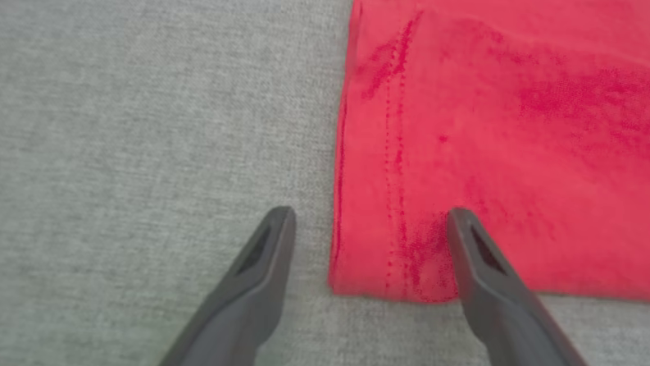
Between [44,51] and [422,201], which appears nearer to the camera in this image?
[422,201]

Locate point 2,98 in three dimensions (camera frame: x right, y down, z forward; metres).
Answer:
(-0.097, -0.025, 0.134)

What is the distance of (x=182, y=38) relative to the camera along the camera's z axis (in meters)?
0.144

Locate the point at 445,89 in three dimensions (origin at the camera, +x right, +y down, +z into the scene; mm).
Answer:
(39, -31, 128)

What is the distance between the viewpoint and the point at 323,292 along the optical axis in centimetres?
10.3

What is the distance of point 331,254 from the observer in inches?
4.14

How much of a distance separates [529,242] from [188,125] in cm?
10.5

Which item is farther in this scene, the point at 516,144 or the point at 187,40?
the point at 187,40

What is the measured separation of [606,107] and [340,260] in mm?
103

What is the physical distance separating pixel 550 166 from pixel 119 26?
15.0 centimetres

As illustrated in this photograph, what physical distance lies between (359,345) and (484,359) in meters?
0.031

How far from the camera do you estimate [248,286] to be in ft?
0.261

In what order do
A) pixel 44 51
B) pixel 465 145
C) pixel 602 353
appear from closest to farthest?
pixel 602 353 → pixel 465 145 → pixel 44 51

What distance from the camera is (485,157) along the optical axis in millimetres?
117

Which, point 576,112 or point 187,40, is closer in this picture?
point 576,112

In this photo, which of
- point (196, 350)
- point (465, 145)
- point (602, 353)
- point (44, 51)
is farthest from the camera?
point (44, 51)

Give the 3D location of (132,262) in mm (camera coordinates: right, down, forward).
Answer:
(-48, 20, 109)

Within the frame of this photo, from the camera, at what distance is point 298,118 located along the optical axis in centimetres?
12.7

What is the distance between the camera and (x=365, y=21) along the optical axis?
0.139 meters

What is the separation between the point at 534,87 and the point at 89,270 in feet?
0.461

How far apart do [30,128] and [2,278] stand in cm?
4.5

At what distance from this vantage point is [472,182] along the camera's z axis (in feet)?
0.372

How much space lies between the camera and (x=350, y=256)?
0.338ft
